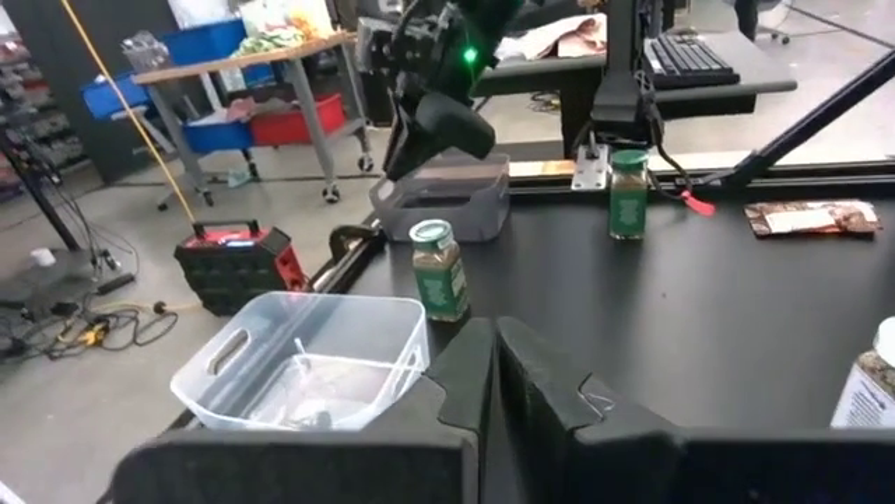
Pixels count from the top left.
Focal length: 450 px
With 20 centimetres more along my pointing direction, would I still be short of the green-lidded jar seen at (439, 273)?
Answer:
yes
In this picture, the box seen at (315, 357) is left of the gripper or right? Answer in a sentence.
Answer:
Compared with the jaws, the box seen at (315, 357) is off to the left.
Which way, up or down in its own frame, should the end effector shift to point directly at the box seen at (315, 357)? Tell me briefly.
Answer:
Shift down.
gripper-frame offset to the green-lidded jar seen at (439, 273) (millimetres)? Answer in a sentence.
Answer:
Move the gripper 24 millimetres left, 125 millimetres down and 346 millimetres forward.
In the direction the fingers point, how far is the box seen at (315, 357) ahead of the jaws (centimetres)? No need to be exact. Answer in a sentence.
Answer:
The gripper's remaining advance to be level with the box seen at (315, 357) is 33 centimetres.
